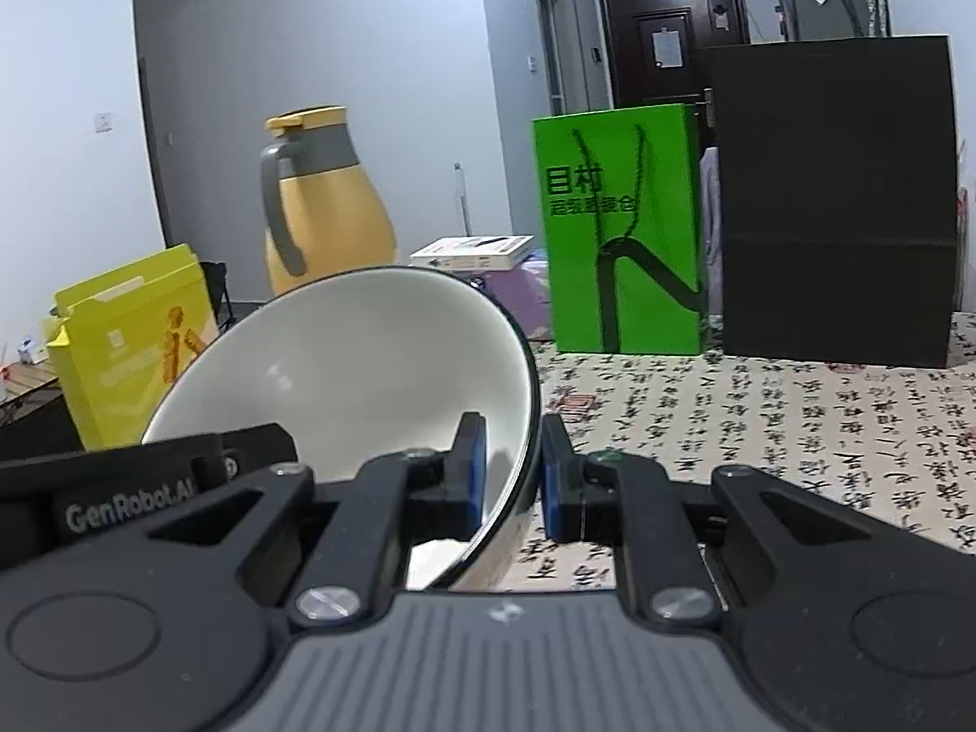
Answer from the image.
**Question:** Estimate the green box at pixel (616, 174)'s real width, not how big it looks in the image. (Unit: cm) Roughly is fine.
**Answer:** 18 cm

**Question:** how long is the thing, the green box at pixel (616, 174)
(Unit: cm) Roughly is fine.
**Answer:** 28 cm

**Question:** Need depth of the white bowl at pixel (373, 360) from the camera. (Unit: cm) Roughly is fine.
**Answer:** 18 cm

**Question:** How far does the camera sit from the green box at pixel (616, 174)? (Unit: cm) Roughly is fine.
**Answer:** 65 cm

